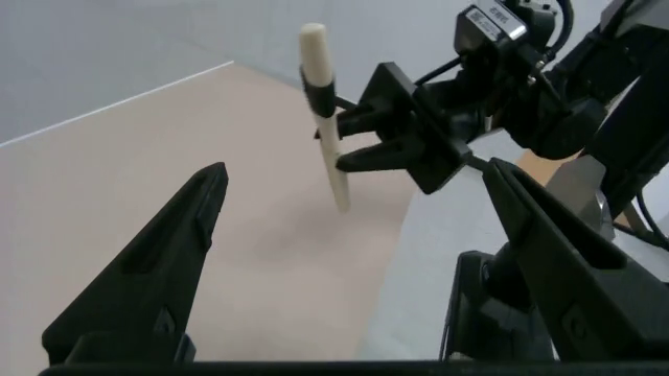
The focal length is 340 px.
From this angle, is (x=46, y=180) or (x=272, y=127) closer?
(x=46, y=180)

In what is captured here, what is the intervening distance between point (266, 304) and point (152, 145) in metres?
0.370

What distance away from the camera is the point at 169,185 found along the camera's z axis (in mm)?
540

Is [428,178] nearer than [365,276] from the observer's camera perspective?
Yes

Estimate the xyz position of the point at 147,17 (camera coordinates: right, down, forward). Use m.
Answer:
(-0.366, -0.351, 0.669)

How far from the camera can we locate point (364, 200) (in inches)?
26.25

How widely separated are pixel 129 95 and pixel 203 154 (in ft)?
0.776

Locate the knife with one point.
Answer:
(332,167)

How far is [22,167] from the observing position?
0.488 m

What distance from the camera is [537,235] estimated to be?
99 mm

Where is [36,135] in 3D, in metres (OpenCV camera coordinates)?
(-0.479, -0.096, 0.547)

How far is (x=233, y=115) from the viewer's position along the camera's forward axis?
0.770 m

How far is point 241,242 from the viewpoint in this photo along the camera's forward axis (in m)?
0.494

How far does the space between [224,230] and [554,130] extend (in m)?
0.429

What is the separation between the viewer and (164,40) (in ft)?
2.407

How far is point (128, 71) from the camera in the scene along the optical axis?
2.220 ft

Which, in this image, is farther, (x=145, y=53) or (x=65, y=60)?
(x=145, y=53)

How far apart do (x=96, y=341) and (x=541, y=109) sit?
1.206ft
